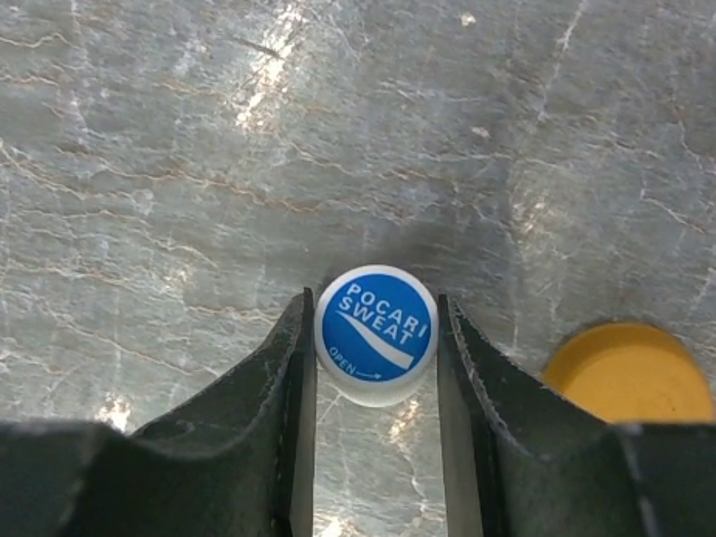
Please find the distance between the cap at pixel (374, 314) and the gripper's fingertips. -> ~21 millimetres
